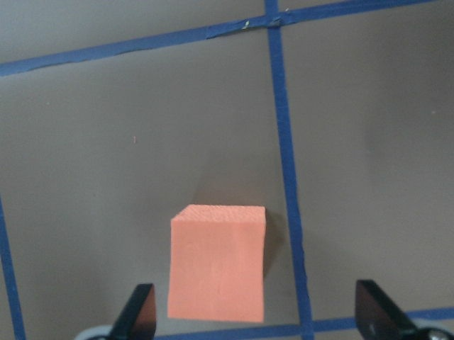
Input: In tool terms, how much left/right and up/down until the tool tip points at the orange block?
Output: left 1.9 centimeters, up 1.2 centimeters
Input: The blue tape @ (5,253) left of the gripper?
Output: yes
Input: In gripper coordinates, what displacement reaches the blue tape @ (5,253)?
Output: left 19.9 centimeters, down 2.3 centimeters, forward 10.9 centimeters
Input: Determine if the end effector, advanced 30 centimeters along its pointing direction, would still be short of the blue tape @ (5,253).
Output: no
